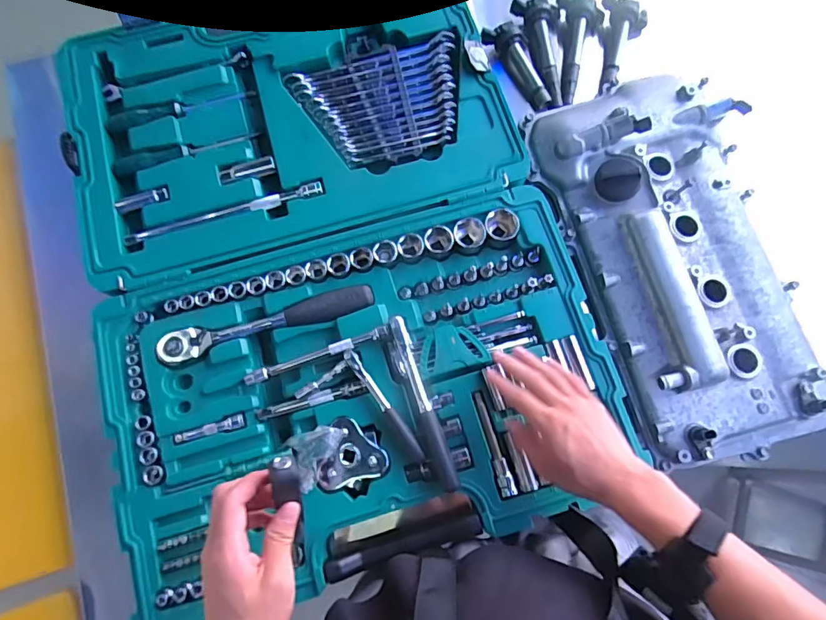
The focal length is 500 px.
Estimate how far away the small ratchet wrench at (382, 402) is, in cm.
54.3
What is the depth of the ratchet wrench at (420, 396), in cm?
54.2
